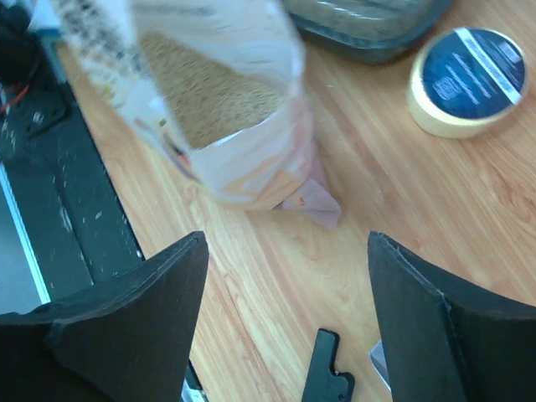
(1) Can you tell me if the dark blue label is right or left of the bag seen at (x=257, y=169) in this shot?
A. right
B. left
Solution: A. right
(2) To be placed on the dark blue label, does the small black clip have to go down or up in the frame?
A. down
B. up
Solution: B. up
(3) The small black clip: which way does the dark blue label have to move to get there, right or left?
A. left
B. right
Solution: A. left
